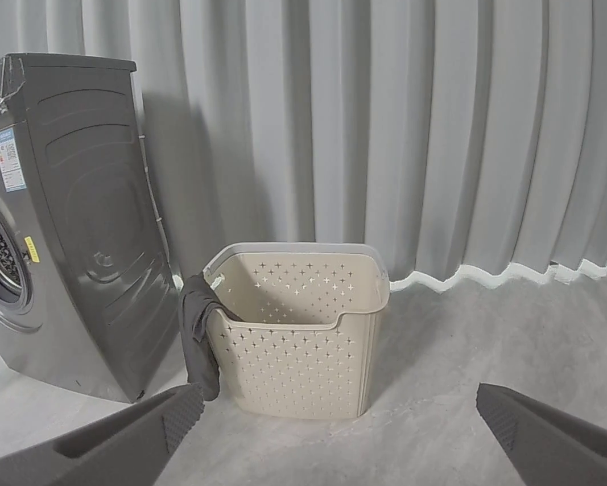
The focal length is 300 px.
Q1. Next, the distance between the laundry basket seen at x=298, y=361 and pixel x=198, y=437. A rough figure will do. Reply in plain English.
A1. They're about 35 centimetres apart.

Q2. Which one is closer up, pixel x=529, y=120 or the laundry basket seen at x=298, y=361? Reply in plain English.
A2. That would be the laundry basket seen at x=298, y=361.

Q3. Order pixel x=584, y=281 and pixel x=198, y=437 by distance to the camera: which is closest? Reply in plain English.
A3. Pixel x=198, y=437 is the nearer one.

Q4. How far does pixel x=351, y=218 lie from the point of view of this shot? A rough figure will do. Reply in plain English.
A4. I'd say 100 centimetres.

